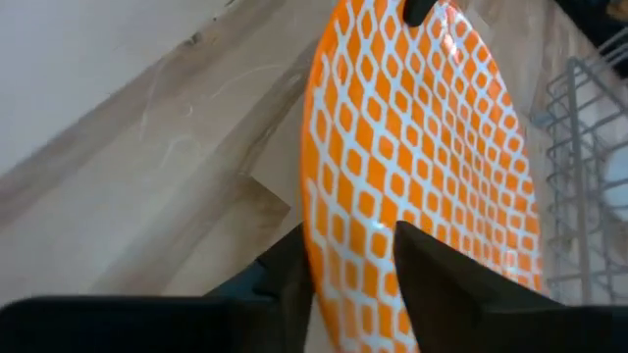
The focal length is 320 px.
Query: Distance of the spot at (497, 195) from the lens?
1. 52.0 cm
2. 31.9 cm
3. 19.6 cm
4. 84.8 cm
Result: 3.
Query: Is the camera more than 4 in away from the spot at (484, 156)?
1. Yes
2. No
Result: 1.
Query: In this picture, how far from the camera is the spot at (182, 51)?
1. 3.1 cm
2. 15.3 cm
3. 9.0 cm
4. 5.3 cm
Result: 2.
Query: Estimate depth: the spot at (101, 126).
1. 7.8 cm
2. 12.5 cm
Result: 2.
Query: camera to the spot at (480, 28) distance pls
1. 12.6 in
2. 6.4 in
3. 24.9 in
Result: 1.
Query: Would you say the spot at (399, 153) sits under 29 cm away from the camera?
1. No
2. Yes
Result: 2.
